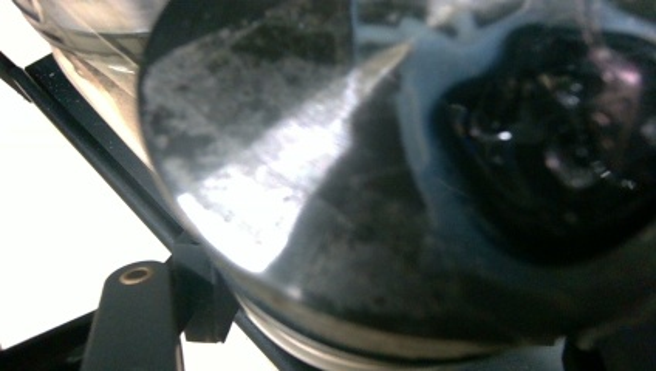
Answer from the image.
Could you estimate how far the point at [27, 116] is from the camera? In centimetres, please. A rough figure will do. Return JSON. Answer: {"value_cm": 24}
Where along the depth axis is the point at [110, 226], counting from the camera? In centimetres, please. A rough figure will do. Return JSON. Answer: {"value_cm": 21}
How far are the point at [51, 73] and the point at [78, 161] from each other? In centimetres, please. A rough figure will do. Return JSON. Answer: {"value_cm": 8}
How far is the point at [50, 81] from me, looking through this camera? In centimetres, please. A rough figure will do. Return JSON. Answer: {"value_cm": 25}
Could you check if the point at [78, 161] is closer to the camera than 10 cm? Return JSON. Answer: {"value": false}
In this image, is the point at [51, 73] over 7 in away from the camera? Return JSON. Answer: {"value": true}
